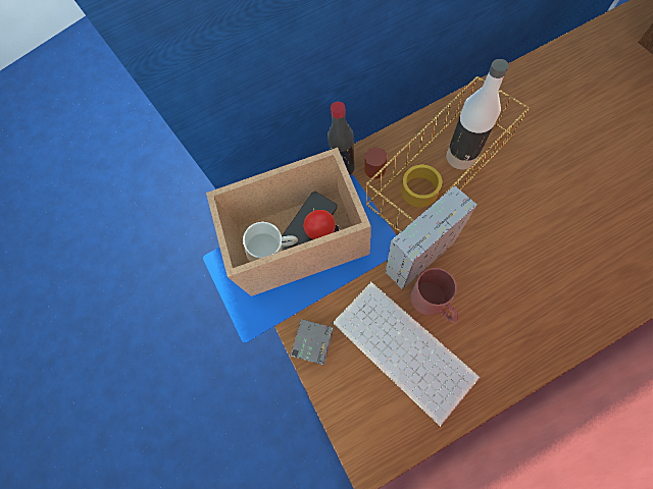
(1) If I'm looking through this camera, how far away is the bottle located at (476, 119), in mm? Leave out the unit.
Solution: 800
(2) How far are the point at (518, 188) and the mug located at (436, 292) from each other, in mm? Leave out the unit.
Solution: 343
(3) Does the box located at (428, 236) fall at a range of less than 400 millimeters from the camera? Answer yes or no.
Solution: No.
